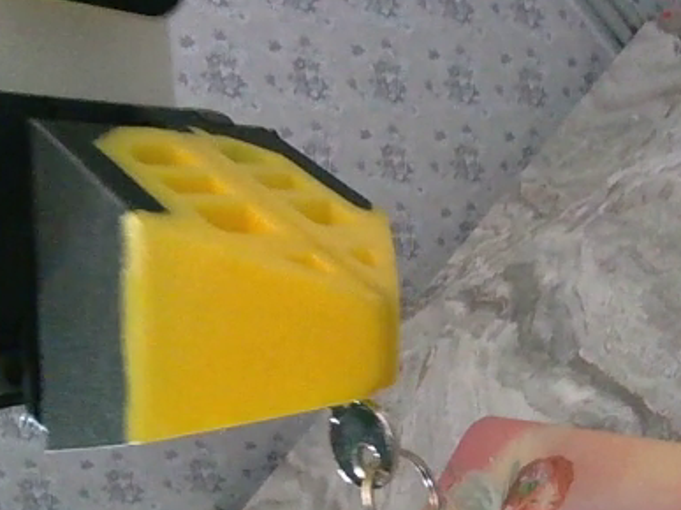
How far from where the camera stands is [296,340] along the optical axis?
0.096m

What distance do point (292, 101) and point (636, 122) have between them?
1.120 feet

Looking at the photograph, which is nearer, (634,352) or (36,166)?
(36,166)

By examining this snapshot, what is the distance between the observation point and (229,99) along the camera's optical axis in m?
0.722

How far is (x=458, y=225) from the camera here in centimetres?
80.1

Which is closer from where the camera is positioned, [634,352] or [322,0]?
[634,352]

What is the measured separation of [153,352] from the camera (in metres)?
0.097

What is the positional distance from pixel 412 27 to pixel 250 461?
0.516 m

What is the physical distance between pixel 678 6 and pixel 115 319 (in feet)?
2.550

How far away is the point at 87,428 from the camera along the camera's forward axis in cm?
11.2

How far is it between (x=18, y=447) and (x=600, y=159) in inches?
25.44

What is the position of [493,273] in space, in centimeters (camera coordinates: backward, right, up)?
(-63.3, 14.3, -1.8)

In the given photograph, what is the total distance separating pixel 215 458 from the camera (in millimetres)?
771

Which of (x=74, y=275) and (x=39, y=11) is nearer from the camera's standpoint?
(x=74, y=275)

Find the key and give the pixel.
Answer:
(361,438)

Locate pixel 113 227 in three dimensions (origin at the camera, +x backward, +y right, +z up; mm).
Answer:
(-100, -32, 4)

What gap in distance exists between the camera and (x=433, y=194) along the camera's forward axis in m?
0.789

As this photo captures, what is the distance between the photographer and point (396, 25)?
752 millimetres
